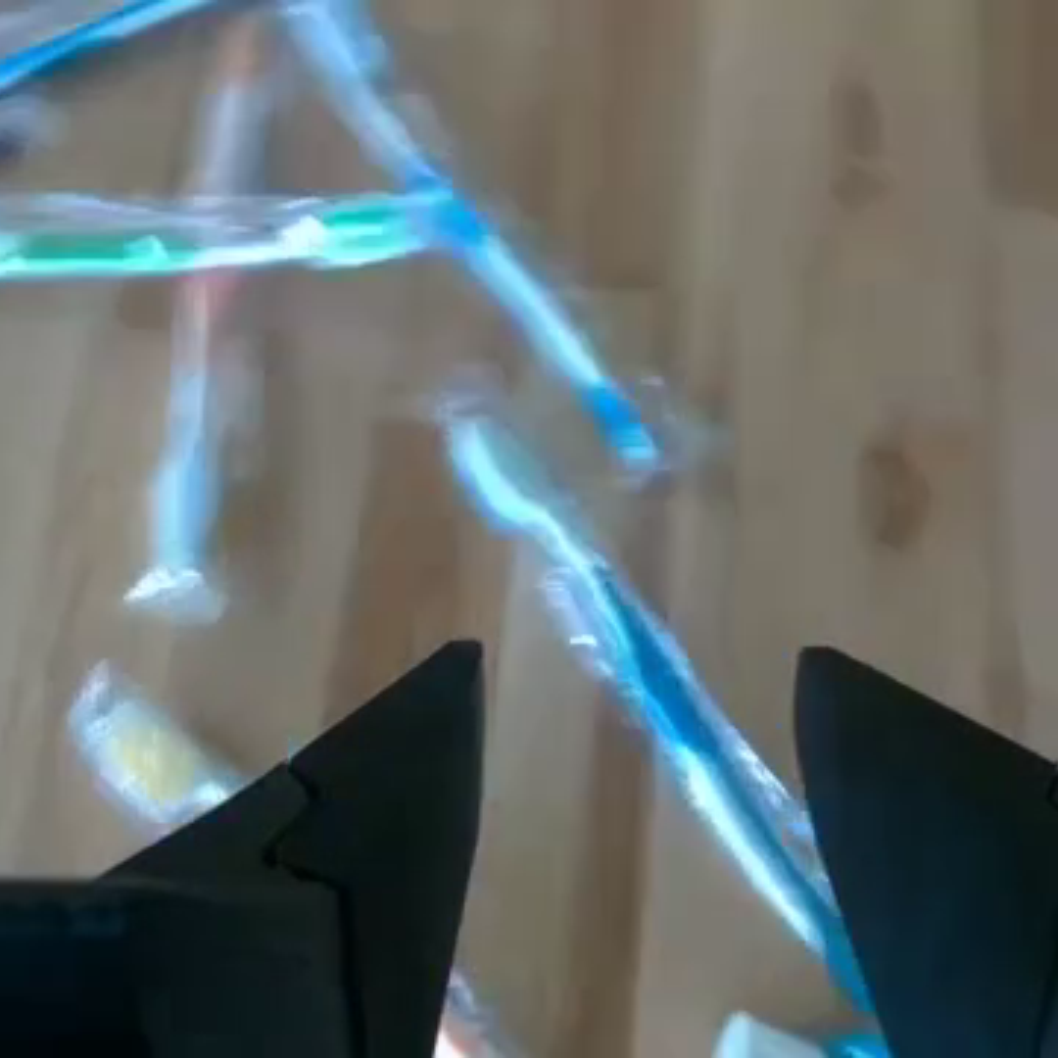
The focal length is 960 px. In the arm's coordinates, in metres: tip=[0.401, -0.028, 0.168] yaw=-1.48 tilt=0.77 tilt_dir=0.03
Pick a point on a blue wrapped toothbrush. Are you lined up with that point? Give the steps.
Blue wrapped toothbrush: pixel (636, 662)
Spot straight below the gripper: (564, 844)
Gap right in the picture ≈ 0.019 m
Gap up in the picture ≈ 0.045 m
Picture right, in the arm's axes = (cos(yaw), sin(yaw)) = (cos(-1.48), sin(-1.48)) = (0.091, -0.996)
Picture up, in the arm's axes = (-sin(yaw), cos(yaw)) = (0.996, 0.091)
Move = gap right × picture right + gap up × picture up = 0.019 × (0.091, -0.996) + 0.045 × (0.996, 0.091) = (0.047, -0.015) m
New position = tip + move = (0.401, -0.028) + (0.047, -0.015) = (0.448, -0.043) m
Distance to move = √(0.047² + (-0.015)²) = 0.049 m
Lined up (within 0.02 m)? 0.049 ≥ 0.02, so no
